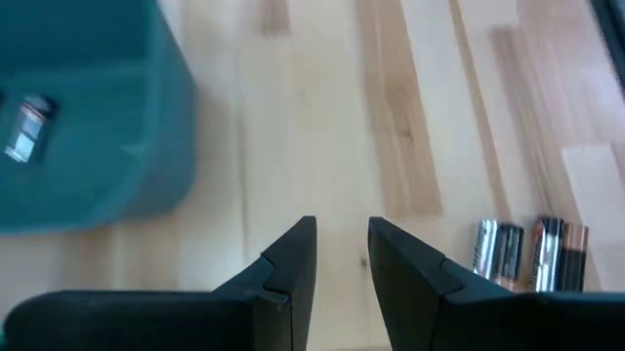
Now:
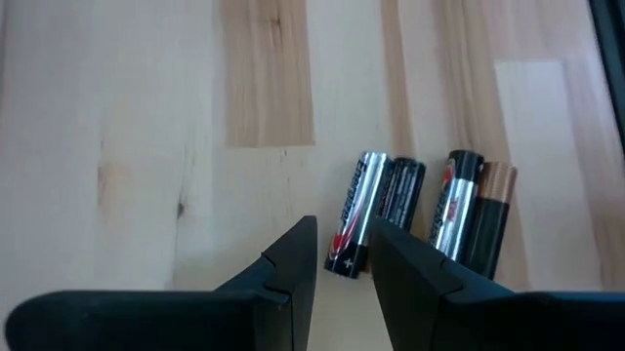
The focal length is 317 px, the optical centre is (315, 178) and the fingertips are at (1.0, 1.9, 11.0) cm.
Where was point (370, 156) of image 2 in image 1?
[486, 222]
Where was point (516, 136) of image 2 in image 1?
[584, 203]
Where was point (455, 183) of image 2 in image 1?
[545, 238]
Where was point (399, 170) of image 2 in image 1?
[507, 230]
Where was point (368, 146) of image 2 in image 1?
[481, 214]
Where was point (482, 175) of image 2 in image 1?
[564, 232]
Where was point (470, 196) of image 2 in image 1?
[557, 248]
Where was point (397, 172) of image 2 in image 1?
[506, 233]
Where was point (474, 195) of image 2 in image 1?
[560, 246]
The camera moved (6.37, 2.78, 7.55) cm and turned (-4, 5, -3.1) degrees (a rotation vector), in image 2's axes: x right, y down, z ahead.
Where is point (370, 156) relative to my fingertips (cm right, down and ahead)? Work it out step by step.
Same point in image 1: (486, 222)
Lens distortion: small
With the camera's turn undone = (486, 222) rotated by (4, -5, 3.1) degrees = (449, 206)
Parallax in x = 449 - 370 = 79 px
Pixels from centre = 449 - 315 = 134 px
Depth = (focal length · move right - pixels from centre · move ahead) / parallax = (317 · 6.37 - 134 · 7.55) / 79 = (2019.29 - 1011.7) / 79 = 1007.59 / 79 = 12.8 cm
Right of the camera = (x - centre x) · depth / focal length = (370 - 315) · 12.8 / 317 = 2.2 cm
Down from the camera = (y - centre y) · depth / focal length = (156 - 178) · 12.8 / 317 = -0.9 cm
From the fingertips = (right, down, depth) - fingertips = (2.2, -0.9, 12.8) - (1.0, 1.9, 11.0) = (1.2, -2.8, 1.8) cm
Would closing now pinch that exact spot? no
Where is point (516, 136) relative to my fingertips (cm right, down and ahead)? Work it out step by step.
Same point in image 1: (584, 203)
Lens distortion: small
With the camera's turn undone = (584, 203) rotated by (4, -5, 3.1) degrees = (538, 193)
Parallax in y = 193 - 136 = 57 px
Pixels from centre = 193 - 178 = 15 px
Depth = (focal length · move down - pixels from centre · move ahead) / parallax = (317 · 2.78 - 15 · 7.55) / 57 = (881.26 - 113.25) / 57 = 768.01 / 57 = 13.5 cm
Right of the camera = (x - centre x) · depth / focal length = (516 - 315) · 13.5 / 317 = 8.6 cm
Down from the camera = (y - centre y) · depth / focal length = (136 - 178) · 13.5 / 317 = -1.8 cm
From the fingertips = (right, down, depth) - fingertips = (8.6, -1.8, 13.5) - (1.0, 1.9, 11.0) = (7.6, -3.7, 2.5) cm
Would closing now pinch that exact spot? no
